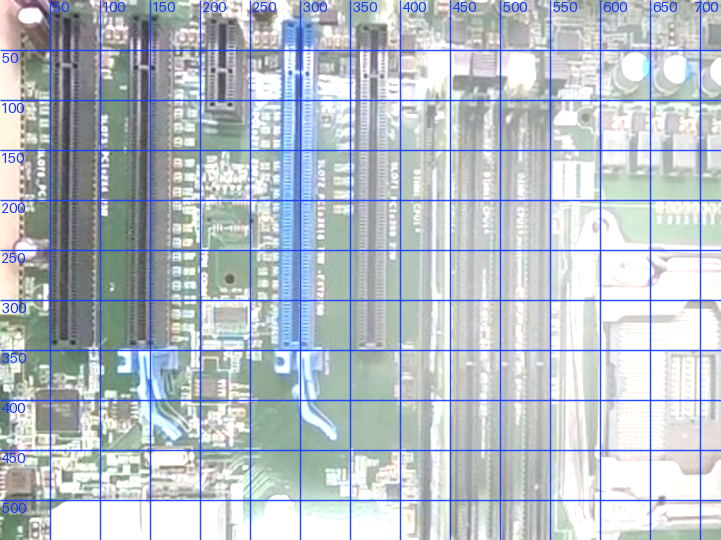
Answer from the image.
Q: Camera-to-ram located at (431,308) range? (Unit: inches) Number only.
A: 7.6
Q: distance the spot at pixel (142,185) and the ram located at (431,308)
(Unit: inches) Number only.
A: 3.5
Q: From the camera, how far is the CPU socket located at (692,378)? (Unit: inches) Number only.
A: 7.5
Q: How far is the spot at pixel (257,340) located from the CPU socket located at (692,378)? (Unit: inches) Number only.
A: 5.1
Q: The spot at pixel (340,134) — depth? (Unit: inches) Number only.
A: 7.9
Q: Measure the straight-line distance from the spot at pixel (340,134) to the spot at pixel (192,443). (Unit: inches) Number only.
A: 3.9
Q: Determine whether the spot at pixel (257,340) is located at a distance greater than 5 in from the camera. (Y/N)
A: Y
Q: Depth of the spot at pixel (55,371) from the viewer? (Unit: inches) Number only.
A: 7.7
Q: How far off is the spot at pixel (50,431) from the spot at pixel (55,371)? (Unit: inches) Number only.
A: 0.7
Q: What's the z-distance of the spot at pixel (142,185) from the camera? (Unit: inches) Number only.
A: 7.8
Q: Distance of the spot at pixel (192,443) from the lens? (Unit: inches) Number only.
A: 7.6
